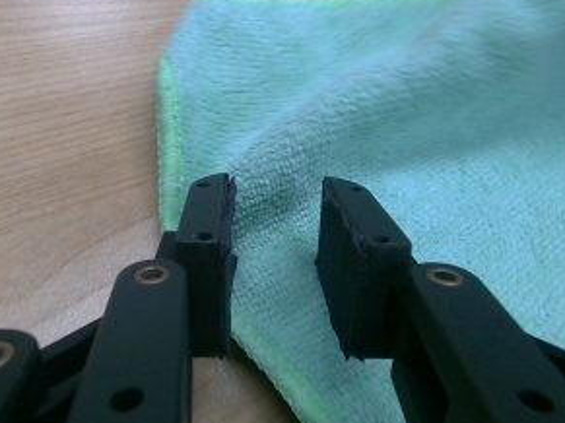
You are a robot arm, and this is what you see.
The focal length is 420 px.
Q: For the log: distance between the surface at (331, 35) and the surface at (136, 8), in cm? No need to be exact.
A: Somewhere around 7 cm.
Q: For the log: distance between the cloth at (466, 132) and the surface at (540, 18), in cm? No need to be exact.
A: Somewhere around 4 cm.
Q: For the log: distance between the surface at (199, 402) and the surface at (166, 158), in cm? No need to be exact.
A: Somewhere around 6 cm.
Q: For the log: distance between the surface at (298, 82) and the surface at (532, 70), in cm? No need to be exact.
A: Somewhere around 8 cm.
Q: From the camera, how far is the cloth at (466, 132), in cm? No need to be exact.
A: Roughly 14 cm from the viewpoint.
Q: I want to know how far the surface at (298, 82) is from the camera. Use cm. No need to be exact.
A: I'd say 13 cm.
